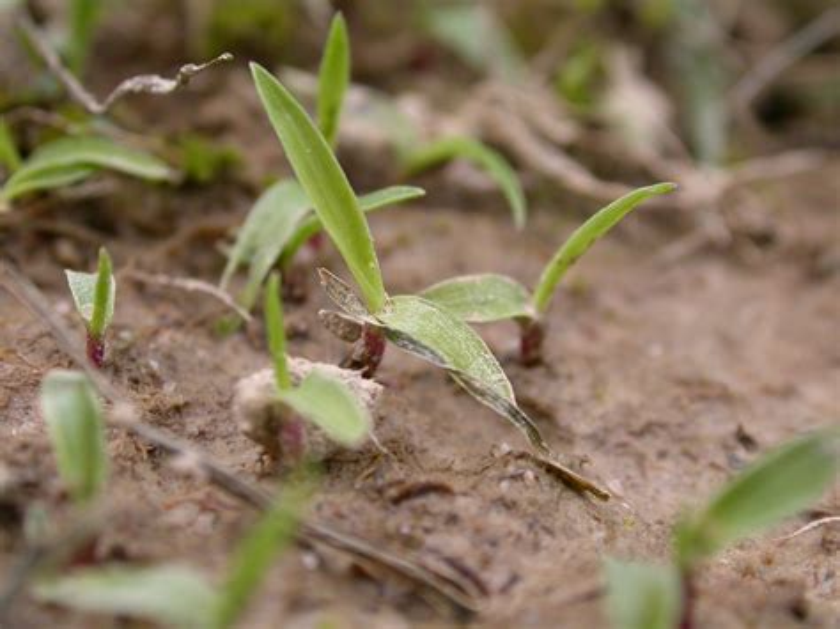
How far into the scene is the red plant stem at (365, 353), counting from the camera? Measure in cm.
Close to 11.3 centimeters.
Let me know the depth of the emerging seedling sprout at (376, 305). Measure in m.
0.111 meters.
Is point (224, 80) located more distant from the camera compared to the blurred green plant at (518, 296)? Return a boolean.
true
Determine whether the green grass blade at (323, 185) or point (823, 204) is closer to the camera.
The green grass blade at (323, 185) sits closer.
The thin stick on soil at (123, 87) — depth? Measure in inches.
Roughly 4.8 inches.
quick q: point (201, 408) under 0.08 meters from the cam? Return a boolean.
false
